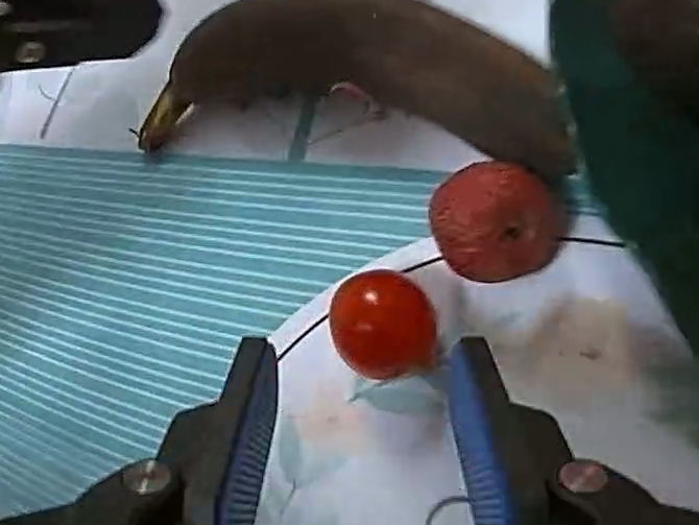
The horizontal direction the cherry tomato seen at (385, 330) must move in the image to reach the wrinkled red fruit seen at (495, 221) is right.
Toward the cherry tomato seen at (385, 330), the wrinkled red fruit seen at (495, 221) must move in the image in this vertical direction: down.
